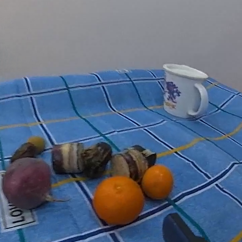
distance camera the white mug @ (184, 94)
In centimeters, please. 40.4 centimeters
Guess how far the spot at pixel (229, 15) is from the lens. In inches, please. 42.9 inches
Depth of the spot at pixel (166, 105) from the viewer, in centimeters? 44.3 centimeters
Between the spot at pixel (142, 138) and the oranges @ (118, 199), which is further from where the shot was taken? The spot at pixel (142, 138)
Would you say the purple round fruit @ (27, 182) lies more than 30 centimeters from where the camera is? No
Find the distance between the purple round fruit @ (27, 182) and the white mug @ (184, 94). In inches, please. 13.4 inches
